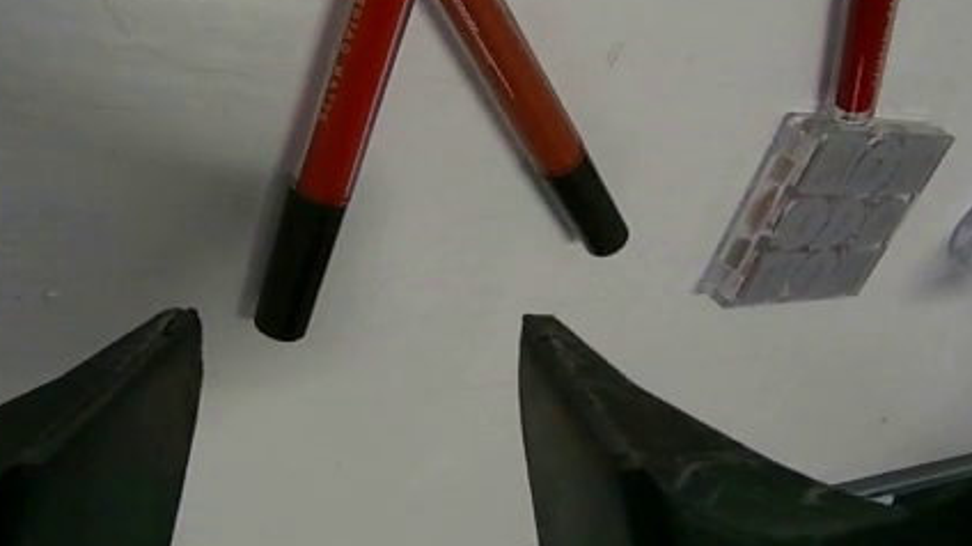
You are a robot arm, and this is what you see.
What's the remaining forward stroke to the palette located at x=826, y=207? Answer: About 102 mm, forward only.
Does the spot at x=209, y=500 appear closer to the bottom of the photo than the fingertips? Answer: Yes.
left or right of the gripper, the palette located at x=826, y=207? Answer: I'd say right.
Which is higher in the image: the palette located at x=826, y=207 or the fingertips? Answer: The palette located at x=826, y=207 is higher in the image.
